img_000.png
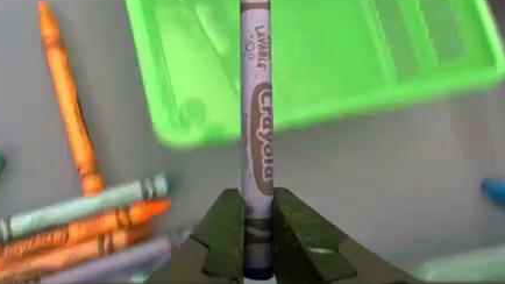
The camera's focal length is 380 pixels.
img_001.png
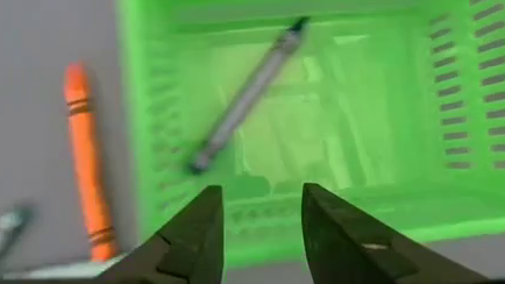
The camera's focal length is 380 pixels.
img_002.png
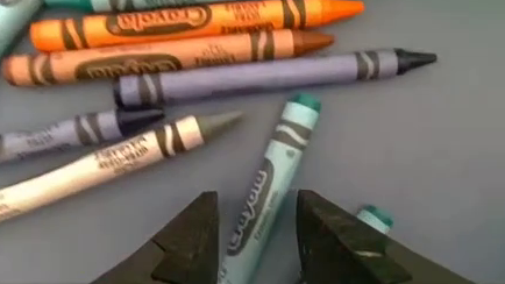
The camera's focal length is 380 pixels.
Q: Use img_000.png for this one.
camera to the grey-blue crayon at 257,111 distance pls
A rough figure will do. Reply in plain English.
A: That's 10 cm.
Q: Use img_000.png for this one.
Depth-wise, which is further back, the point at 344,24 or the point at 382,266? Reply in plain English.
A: The point at 344,24 sits farther back.
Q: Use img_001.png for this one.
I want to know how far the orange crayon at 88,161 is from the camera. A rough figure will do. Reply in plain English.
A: 17 cm, roughly.
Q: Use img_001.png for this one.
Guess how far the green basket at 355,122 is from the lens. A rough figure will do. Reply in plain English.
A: About 19 cm.
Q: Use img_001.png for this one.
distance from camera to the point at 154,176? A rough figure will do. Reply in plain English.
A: I'd estimate 12 cm.
